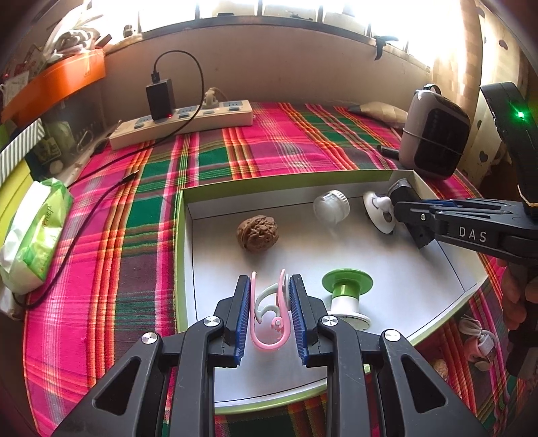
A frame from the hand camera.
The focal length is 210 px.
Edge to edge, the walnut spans 2.9 cm.
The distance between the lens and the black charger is 25.3 cm.
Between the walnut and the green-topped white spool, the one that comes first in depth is the green-topped white spool.
